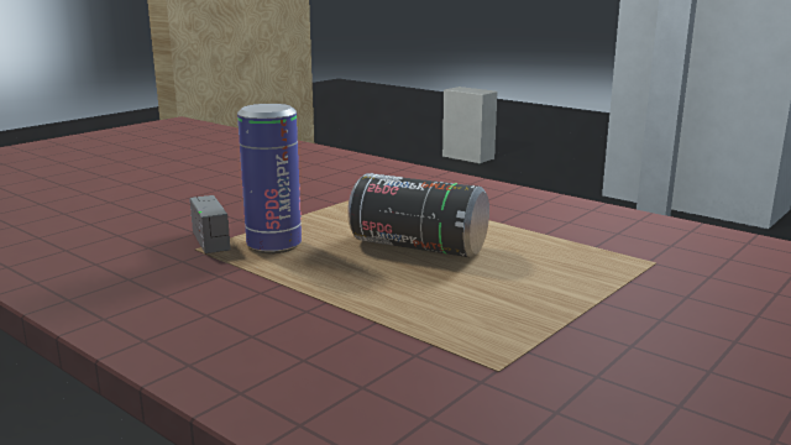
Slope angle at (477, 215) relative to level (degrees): 89°
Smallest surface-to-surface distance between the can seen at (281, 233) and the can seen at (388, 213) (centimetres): 4.6 cm
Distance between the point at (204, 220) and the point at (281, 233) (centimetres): 7.2 cm
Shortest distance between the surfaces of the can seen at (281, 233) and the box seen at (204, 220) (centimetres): 1.5 cm
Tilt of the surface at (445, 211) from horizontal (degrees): 61°
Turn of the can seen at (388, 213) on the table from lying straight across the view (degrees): 24°
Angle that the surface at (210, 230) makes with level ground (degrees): 90°
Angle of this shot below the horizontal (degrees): 19°
